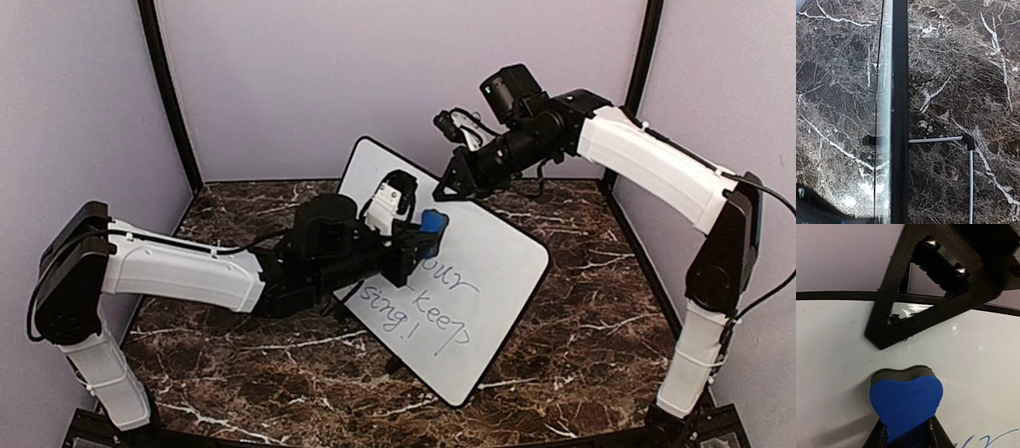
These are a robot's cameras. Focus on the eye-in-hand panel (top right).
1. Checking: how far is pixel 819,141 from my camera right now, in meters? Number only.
0.438
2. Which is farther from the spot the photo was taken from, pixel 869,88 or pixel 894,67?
pixel 869,88
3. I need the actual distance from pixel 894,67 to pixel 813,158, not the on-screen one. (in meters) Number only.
0.412
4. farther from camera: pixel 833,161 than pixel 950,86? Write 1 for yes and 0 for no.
1
